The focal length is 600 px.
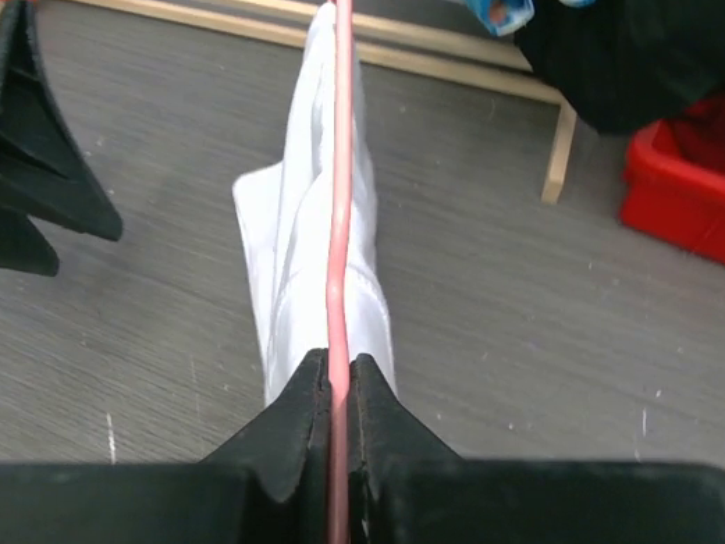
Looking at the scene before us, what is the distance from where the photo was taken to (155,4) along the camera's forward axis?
0.63 metres

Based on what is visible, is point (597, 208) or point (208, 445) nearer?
point (208, 445)

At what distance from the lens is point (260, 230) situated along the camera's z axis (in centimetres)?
44.1

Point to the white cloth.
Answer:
[302, 244]

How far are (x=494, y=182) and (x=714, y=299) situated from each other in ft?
0.61

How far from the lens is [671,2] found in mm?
329

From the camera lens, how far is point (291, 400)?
0.348 feet

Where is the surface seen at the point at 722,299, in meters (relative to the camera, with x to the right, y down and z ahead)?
(0.262, 0.021, 0.441)

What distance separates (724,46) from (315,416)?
0.33 metres

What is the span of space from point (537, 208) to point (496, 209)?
35 mm

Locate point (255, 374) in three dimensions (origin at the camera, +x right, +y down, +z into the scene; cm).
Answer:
(-7.0, 6.7, 38.8)

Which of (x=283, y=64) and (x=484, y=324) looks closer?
(x=484, y=324)

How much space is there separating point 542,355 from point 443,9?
1.471ft

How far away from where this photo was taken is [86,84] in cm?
57.4

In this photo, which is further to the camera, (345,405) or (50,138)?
(50,138)

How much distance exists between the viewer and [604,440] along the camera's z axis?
1.214ft

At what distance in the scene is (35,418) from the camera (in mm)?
364

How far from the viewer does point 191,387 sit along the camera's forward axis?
1.251ft
